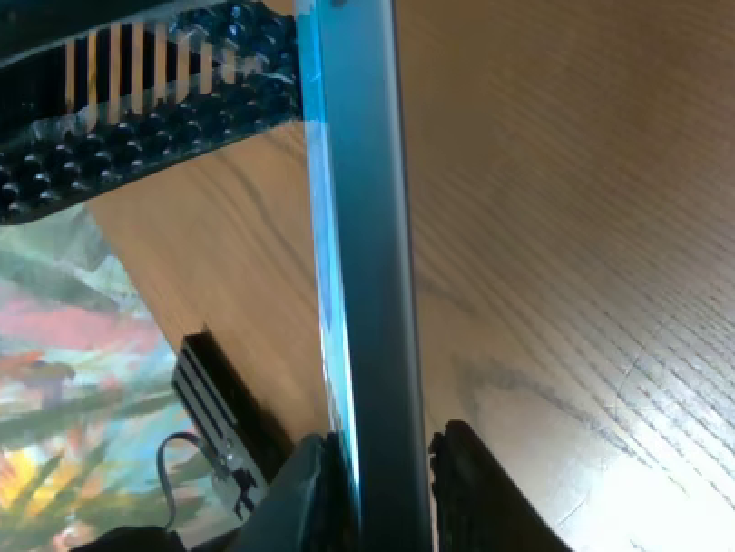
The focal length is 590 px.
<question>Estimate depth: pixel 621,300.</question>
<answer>~25.2 cm.</answer>
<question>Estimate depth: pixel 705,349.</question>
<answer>~23.0 cm.</answer>
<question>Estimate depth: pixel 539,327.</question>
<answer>~28.2 cm.</answer>
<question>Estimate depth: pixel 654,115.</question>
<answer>~23.4 cm.</answer>
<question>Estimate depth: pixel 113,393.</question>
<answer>~110.5 cm.</answer>
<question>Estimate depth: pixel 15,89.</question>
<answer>~11.6 cm.</answer>
